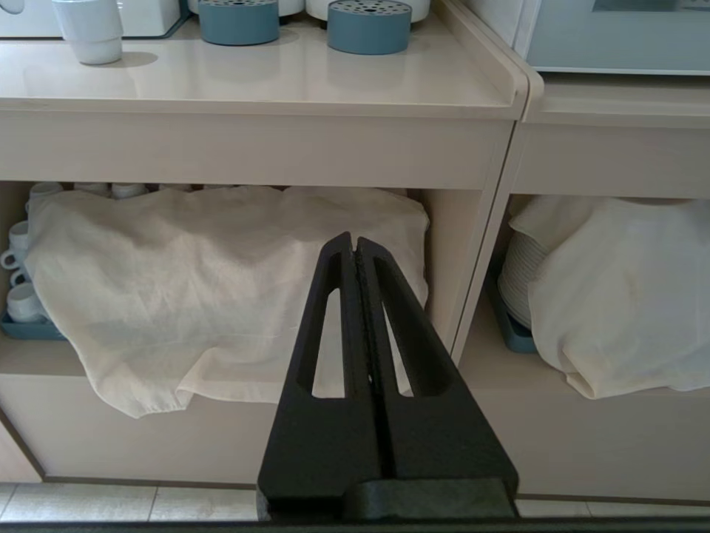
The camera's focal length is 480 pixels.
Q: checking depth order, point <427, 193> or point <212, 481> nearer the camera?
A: point <427, 193>
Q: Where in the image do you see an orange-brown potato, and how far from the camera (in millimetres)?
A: not in frame
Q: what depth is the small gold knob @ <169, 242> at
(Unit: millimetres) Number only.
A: no small gold knob visible
